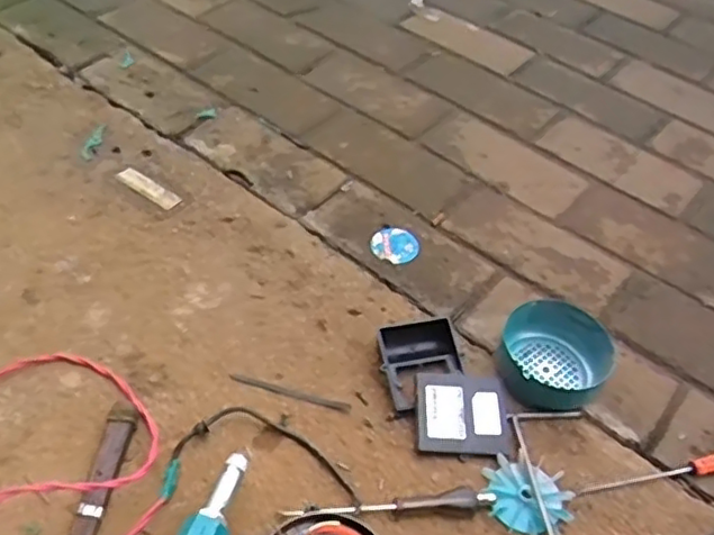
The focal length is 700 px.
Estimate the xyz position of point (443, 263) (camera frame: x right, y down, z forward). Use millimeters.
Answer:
(137, -6, 1104)

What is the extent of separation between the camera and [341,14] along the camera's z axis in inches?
64.41

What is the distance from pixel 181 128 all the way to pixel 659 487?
97.8 cm

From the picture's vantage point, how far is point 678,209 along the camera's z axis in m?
1.313

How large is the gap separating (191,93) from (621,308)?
888 millimetres

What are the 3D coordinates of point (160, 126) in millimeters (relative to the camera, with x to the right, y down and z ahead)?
(-368, -264, 1300)

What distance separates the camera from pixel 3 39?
1.427m

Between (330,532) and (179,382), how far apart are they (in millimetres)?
399

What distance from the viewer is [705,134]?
158.8cm

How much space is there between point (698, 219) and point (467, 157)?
43.7cm

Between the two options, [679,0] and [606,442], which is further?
[679,0]

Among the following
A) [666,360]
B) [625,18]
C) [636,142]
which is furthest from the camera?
[625,18]

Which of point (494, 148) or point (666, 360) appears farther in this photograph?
point (494, 148)

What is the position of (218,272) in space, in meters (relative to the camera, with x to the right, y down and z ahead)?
(-0.208, 0.008, 1.047)

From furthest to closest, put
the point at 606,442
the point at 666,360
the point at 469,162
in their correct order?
the point at 469,162
the point at 666,360
the point at 606,442

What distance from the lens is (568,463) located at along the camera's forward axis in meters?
0.886

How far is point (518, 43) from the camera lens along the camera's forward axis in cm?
175.0

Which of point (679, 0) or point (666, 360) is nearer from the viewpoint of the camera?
point (666, 360)

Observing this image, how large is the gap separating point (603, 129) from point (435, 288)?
0.678m

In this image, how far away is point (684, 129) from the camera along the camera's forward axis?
1583 mm

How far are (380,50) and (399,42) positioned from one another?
62 millimetres

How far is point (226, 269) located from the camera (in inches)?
41.56

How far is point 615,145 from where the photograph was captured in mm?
1458
